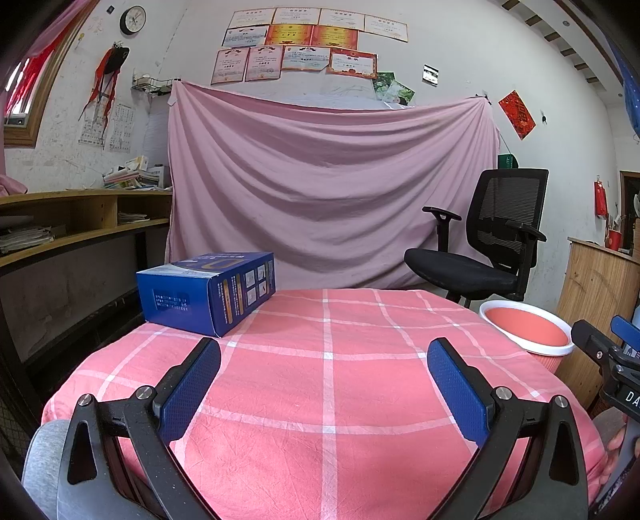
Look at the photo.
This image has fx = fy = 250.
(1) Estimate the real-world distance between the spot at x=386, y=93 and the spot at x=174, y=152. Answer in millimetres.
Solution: Roughly 1177 millimetres
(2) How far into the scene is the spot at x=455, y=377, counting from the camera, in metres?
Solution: Roughly 0.077 metres
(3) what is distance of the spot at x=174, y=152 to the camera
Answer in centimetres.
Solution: Roughly 96.8 centimetres
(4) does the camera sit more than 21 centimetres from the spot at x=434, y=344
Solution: No
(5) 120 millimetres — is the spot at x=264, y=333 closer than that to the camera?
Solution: No
